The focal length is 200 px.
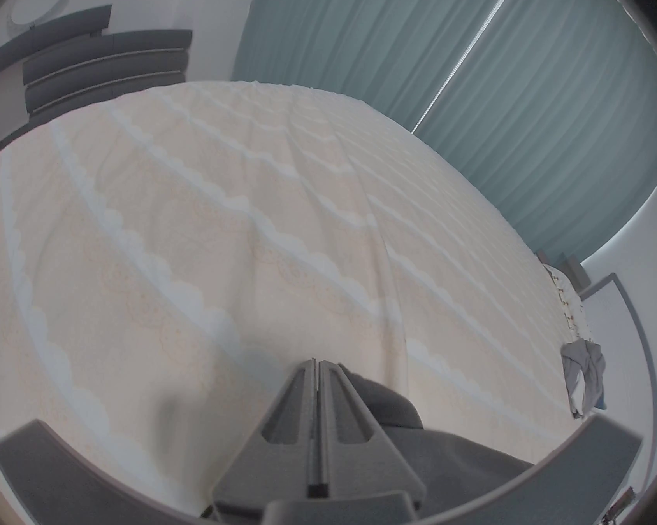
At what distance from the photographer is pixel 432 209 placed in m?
0.317

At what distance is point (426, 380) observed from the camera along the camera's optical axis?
131mm

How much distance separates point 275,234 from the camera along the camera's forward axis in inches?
5.65

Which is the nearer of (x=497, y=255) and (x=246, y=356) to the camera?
(x=246, y=356)

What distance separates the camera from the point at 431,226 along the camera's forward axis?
0.901 ft

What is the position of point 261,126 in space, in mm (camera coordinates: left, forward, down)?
(92, 242, -192)

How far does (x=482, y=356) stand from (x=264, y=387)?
22.1 centimetres

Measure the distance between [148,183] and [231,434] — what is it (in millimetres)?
181

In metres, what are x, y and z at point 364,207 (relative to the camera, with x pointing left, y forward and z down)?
(-0.036, 0.201, -0.056)

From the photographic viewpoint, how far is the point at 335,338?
0.392 ft

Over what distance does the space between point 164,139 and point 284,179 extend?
0.140 meters

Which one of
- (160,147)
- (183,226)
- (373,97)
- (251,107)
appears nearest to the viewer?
(183,226)

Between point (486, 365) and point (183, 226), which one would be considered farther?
point (486, 365)

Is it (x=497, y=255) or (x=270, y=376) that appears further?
(x=497, y=255)

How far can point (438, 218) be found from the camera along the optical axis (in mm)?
307

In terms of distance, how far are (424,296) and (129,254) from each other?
9.04 inches

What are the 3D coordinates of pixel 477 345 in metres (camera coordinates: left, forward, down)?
(-0.161, 0.180, 0.088)

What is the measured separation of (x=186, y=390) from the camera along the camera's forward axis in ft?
0.226

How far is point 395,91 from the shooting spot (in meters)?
1.091

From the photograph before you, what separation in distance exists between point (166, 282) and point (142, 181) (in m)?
0.101

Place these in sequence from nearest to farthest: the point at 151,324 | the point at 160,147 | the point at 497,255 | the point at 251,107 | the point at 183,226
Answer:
the point at 151,324 < the point at 183,226 < the point at 160,147 < the point at 251,107 < the point at 497,255

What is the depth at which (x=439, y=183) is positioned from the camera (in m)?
0.460

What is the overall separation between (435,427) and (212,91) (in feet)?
1.683
